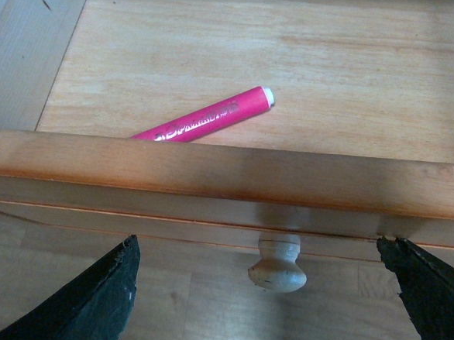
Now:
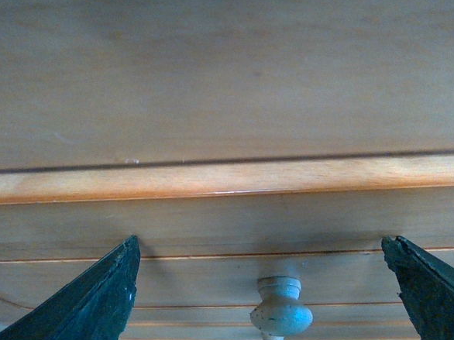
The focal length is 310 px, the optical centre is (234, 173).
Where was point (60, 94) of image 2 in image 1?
out of view
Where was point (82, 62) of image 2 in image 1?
out of view
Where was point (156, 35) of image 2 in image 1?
out of view
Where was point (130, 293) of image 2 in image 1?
on the gripper
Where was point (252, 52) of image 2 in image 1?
out of view
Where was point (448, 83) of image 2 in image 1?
out of view
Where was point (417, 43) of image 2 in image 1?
out of view
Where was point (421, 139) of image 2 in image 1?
out of view
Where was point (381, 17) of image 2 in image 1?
out of view
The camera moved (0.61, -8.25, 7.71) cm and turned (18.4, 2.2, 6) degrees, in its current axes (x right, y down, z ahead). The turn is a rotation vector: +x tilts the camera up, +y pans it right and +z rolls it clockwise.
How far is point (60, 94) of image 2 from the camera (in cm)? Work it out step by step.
In image 1: out of view, so can't triangulate
Depth by eye ≈ 6.5 cm
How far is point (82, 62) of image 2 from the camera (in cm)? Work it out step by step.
In image 1: out of view, so can't triangulate
Depth by eye ≈ 6.0 cm
